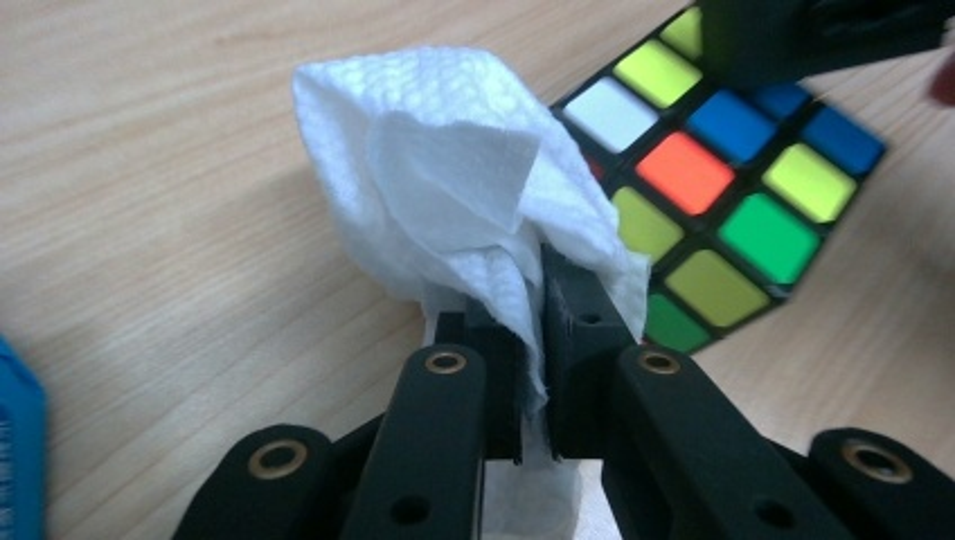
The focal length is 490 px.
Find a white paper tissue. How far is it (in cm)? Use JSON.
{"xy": [456, 178], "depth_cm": 7.8}
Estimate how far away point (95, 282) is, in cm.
12.1
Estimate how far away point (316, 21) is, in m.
0.173
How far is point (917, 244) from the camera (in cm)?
17.1
